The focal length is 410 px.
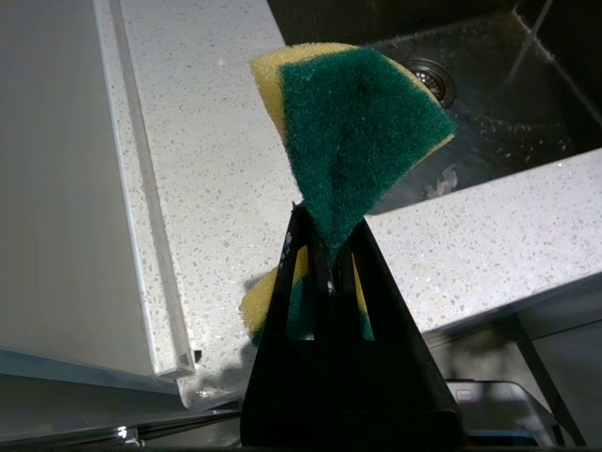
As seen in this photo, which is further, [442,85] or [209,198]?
[442,85]

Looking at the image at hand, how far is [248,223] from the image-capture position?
30.4 centimetres

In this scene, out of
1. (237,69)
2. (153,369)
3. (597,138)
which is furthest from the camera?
(597,138)

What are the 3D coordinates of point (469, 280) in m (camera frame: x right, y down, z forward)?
(0.119, 0.039, 0.294)

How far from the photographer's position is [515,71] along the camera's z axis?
650mm

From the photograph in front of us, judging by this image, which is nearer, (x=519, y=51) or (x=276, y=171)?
(x=276, y=171)

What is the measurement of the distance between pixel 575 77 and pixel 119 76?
640 mm

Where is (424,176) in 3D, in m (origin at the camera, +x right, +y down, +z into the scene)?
(0.171, -0.068, 0.579)

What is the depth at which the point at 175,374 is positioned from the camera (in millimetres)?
258

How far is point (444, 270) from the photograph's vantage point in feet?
0.975

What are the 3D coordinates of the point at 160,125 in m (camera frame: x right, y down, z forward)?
(-0.114, -0.080, 0.330)

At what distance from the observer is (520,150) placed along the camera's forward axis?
594 millimetres

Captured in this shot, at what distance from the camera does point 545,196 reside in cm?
32.7

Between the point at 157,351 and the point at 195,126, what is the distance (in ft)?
0.586

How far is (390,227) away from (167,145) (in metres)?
0.186

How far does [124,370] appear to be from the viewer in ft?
0.685

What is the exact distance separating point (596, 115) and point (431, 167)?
25.5 cm

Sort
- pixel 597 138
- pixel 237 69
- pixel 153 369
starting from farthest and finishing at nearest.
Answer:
pixel 597 138
pixel 237 69
pixel 153 369

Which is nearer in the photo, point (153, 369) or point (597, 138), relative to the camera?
point (153, 369)

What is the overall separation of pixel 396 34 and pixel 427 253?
491 mm

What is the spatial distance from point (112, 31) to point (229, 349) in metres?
0.256

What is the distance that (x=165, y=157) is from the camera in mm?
319

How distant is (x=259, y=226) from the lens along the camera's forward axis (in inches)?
11.99
